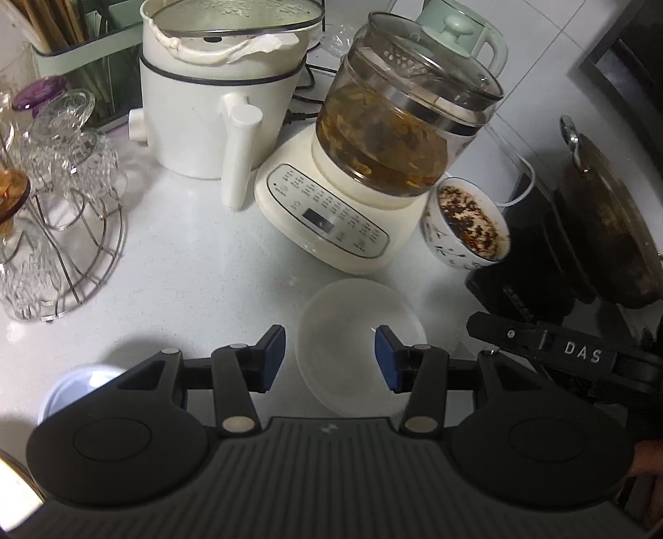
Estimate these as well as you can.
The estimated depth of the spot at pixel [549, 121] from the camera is 577 millimetres.
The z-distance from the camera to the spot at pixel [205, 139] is 264 millimetres.
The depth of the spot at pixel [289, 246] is 321 millimetres.
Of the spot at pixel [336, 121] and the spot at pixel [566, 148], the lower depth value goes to the spot at pixel [336, 121].
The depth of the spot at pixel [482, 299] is 378 millimetres.
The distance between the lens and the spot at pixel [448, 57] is 206 millimetres.
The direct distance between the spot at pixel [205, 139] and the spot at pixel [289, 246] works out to 140 millimetres.
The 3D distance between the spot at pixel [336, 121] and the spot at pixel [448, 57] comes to 126 millimetres.
